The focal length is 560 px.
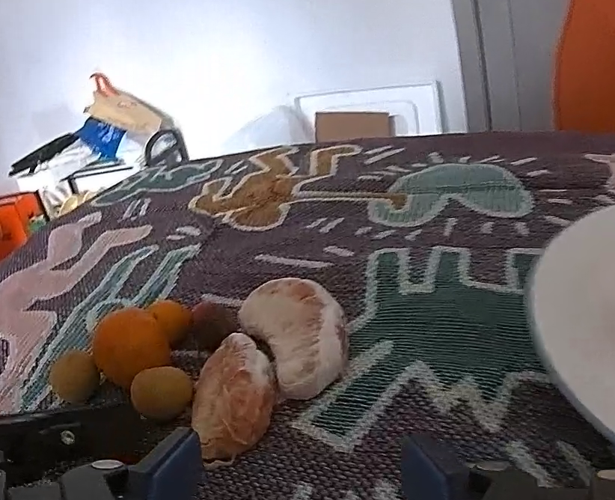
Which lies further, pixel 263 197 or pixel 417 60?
pixel 417 60

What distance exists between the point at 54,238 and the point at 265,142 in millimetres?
1263

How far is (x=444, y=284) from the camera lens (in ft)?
0.935

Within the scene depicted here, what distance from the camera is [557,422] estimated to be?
191mm

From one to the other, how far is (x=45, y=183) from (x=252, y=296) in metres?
2.001

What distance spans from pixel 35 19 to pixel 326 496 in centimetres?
230.8

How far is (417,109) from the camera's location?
5.491 ft

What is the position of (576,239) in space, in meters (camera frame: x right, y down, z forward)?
(0.125, -0.007, 0.240)

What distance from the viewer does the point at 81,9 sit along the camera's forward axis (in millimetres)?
1858

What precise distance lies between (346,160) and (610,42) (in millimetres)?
413

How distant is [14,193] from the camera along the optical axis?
92.71 inches

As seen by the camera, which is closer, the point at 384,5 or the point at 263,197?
the point at 263,197

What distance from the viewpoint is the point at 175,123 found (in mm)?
1992

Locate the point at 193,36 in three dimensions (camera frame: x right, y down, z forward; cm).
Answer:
(-38.6, -74.2, 180.3)

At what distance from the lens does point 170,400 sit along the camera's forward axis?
0.237 m

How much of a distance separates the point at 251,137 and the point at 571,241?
1560 millimetres

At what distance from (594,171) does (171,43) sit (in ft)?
5.759

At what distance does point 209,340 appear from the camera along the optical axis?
0.276m

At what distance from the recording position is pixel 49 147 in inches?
77.67

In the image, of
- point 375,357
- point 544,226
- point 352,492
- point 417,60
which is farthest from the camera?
point 417,60

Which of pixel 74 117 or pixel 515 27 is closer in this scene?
pixel 515 27

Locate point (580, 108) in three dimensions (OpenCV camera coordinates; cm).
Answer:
(33.2, -17.9, 61.0)

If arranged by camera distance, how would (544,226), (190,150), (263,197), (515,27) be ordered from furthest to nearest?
(190,150), (515,27), (263,197), (544,226)
